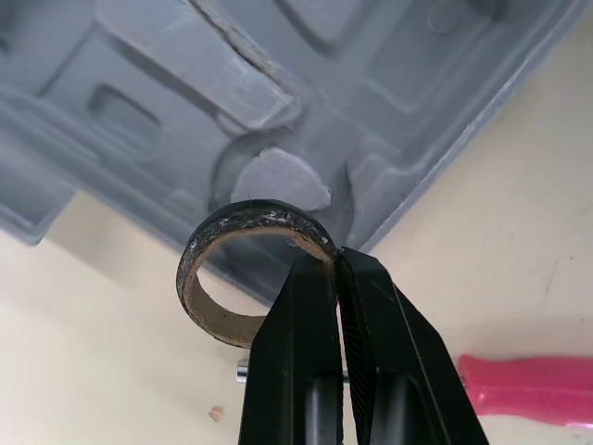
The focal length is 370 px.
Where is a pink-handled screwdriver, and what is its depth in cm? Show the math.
Pixel: (528, 390)
Edges: (524, 417), (525, 357)
Size in pixels = sqrt((525 - 524)**2 + (417 - 357)**2) = 60 px
True size ~ 2.1 cm
Depth = focal length * true size / size in pixels = 370 * 2.1 / 60 = 12.9 cm
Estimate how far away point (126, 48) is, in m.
0.104
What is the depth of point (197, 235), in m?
0.084
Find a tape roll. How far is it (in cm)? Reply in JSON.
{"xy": [206, 313], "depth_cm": 9.8}
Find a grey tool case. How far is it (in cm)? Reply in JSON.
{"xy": [390, 112], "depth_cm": 10.6}
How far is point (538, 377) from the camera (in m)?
0.138
